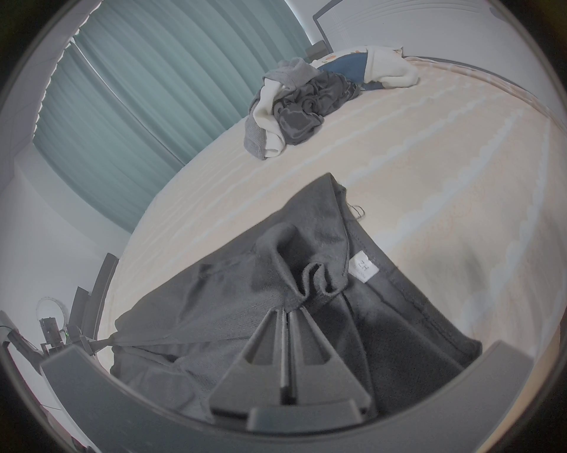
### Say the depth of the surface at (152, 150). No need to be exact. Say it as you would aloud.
one thousand one hundred eighty-three millimetres

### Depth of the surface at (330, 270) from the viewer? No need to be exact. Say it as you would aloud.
ninety-eight millimetres

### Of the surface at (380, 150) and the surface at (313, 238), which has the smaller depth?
the surface at (313, 238)

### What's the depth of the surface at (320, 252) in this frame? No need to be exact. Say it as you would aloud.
one hundred ten millimetres

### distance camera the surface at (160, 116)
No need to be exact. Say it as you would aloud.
nine hundred ninety-five millimetres

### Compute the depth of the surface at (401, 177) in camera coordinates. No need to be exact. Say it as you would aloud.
one hundred twenty millimetres

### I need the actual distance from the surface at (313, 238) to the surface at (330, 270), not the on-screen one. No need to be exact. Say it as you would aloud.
twenty-nine millimetres

